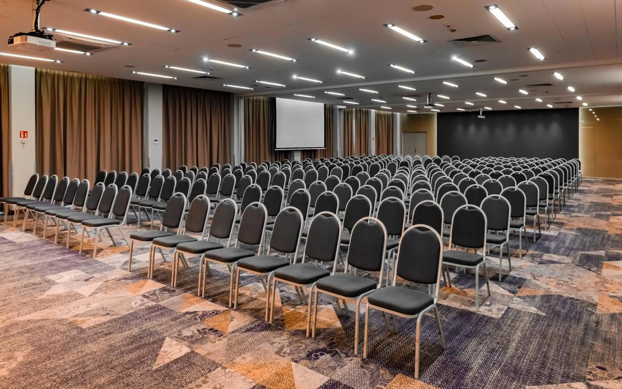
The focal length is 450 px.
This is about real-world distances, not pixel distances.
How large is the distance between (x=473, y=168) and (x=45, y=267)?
38.5 ft

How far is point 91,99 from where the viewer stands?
12789 millimetres

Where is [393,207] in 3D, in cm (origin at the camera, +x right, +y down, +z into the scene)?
(102, 16, 560)

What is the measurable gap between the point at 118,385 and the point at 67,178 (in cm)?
683

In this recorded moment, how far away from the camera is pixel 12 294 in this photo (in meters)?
5.03

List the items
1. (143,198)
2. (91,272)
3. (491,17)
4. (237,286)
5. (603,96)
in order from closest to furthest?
(237,286), (91,272), (491,17), (143,198), (603,96)

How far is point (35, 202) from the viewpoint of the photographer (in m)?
8.90

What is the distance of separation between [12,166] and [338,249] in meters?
10.1

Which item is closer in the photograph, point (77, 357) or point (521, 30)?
point (77, 357)

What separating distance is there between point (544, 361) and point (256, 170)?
360 inches

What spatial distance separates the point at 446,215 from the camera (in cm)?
630

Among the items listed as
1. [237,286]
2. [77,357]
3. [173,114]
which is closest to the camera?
[77,357]

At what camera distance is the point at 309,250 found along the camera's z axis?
442 centimetres

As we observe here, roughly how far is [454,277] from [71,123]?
36.6ft

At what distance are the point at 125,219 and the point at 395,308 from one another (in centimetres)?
641

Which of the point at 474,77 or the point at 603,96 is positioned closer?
the point at 474,77

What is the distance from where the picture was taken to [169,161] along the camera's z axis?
1523 centimetres

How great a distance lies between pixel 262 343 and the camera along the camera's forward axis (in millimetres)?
3785

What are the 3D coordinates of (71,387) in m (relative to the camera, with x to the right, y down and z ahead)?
(-1.63, 1.32, 3.09)

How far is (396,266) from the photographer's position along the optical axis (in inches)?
149

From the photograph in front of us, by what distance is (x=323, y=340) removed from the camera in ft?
12.6

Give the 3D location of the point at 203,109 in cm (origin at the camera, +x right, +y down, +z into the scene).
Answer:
(-384, -304, 1616)

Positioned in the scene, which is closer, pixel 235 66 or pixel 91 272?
pixel 91 272
